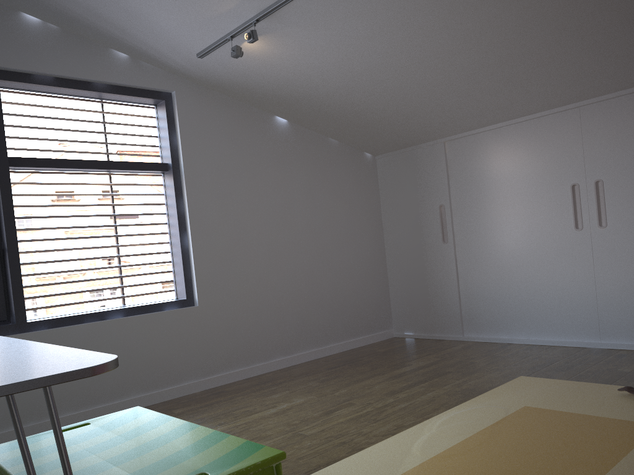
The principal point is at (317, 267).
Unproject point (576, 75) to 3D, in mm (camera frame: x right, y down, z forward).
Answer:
(1661, -1232, 3506)

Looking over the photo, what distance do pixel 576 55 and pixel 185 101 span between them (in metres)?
2.58

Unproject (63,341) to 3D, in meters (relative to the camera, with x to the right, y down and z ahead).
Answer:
(-1.52, 0.44, 3.28)

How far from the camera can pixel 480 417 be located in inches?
105

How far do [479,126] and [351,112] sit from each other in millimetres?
1048

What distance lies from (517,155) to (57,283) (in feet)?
11.3

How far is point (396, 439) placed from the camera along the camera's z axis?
8.16 feet

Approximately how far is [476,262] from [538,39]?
1.95 metres

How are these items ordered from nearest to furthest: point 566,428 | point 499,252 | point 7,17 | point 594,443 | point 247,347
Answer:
point 594,443
point 566,428
point 7,17
point 247,347
point 499,252

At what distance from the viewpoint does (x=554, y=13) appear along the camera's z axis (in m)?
2.89

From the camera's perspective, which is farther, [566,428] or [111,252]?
[111,252]

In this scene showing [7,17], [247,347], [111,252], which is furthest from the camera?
[247,347]

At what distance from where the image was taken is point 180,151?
3.89m

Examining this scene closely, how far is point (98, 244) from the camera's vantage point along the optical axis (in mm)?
3621

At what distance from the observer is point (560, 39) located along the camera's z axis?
313 centimetres

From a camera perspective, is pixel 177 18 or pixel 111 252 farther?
pixel 111 252

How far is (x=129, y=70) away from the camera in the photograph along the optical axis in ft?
12.0

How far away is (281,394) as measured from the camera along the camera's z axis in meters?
3.55

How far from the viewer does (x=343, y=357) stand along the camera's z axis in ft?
15.0

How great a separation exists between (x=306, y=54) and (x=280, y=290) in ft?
5.95

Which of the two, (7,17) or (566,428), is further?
(7,17)

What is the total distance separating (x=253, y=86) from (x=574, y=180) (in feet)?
7.95

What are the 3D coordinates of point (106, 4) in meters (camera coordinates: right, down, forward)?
(-1.18, -1.48, 3.08)
